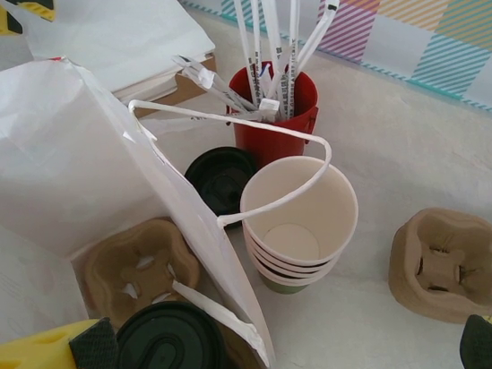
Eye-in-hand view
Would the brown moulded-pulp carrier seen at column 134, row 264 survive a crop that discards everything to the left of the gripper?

no

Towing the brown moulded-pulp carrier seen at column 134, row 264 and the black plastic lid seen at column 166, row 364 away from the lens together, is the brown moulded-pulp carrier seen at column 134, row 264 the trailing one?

no

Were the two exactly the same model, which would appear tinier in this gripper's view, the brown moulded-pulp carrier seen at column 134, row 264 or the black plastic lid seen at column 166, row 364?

the brown moulded-pulp carrier

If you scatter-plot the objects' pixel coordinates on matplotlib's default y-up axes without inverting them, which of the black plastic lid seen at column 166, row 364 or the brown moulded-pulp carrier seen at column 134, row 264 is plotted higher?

the black plastic lid

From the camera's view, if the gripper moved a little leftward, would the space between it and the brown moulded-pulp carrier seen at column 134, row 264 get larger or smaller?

smaller

